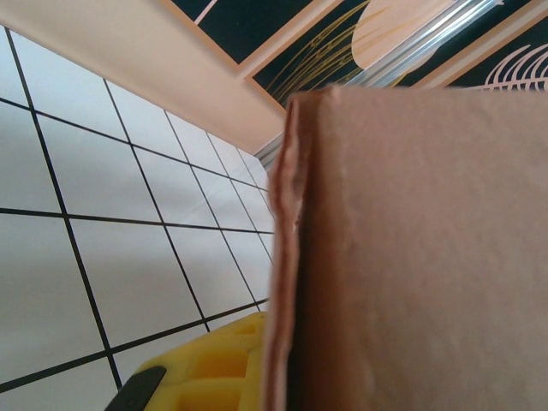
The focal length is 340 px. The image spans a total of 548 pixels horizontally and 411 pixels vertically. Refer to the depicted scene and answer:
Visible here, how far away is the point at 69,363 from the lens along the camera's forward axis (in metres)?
0.186

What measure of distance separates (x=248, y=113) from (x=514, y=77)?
1.642ft

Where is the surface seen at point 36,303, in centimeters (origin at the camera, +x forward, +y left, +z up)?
(18.9, 13.3, -5.4)

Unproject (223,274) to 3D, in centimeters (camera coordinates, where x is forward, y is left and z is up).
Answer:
(36.8, 5.3, -7.3)

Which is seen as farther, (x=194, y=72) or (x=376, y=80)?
(x=376, y=80)

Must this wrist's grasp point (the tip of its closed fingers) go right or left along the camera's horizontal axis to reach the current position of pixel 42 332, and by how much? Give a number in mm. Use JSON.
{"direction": "left", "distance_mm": 127}

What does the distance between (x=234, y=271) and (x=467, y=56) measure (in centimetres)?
62.9

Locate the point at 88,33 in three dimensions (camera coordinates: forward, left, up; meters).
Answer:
(0.367, 0.201, 0.190)

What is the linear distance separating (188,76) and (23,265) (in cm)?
36.9

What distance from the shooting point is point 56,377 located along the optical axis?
177 millimetres

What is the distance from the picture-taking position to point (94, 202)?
0.269 metres

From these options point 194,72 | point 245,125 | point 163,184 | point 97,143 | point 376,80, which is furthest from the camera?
point 376,80

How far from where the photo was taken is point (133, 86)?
0.437m

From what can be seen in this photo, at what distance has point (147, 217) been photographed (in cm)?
31.6

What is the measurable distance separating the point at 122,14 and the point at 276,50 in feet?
0.792

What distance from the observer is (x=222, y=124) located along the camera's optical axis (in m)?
0.615

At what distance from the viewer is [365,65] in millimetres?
692

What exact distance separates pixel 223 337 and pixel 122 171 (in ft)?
0.938

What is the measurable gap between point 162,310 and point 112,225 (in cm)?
7.9

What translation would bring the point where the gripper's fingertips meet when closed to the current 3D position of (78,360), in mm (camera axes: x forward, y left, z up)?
(97, 112, -53)

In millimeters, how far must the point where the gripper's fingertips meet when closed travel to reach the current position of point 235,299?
275

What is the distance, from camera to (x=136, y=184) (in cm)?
32.9

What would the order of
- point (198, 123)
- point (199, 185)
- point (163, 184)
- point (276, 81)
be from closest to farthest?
point (163, 184) → point (199, 185) → point (198, 123) → point (276, 81)

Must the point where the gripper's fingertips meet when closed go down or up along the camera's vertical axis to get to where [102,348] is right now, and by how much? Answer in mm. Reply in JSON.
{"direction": "down", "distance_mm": 53}

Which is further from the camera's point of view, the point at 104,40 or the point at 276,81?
the point at 276,81

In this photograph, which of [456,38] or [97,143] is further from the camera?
[456,38]

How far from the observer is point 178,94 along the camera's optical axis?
506 millimetres
